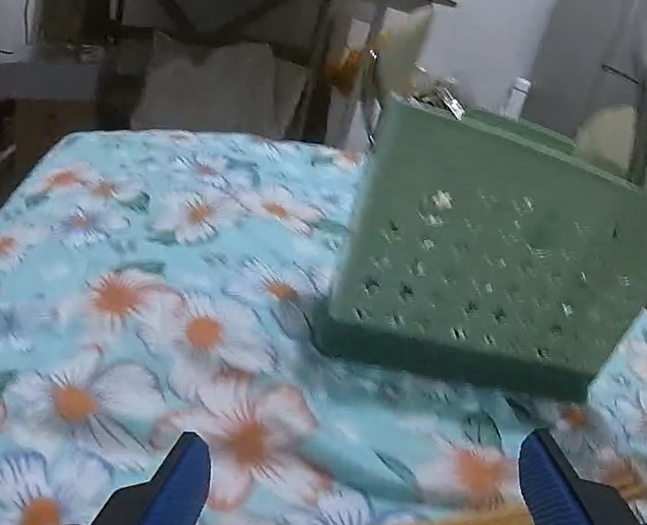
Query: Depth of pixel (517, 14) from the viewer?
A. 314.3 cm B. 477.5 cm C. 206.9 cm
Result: C
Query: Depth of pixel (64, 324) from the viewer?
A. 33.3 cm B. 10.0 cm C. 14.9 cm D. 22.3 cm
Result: D
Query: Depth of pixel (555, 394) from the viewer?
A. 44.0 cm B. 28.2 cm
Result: B
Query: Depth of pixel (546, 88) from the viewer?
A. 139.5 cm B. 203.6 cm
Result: B
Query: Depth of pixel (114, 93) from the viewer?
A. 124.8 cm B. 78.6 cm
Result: A
